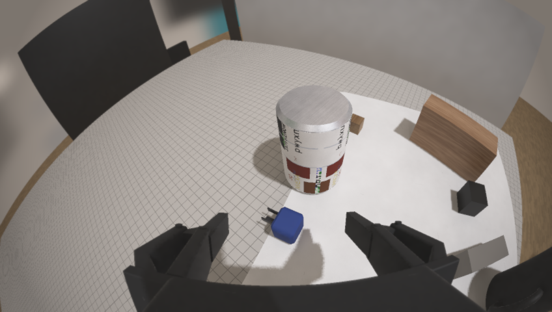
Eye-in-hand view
Is the block at (454, 138) positioned to the left or right of the gripper in this frame? Answer: right
How far past the fingertips, in the pointing direction, is the surface at (493, 220)? No need to be exact. Answer: about 20 millimeters
How far across, left or right, is the can from the jaws? No need to be exact. Answer: right 23 millimeters
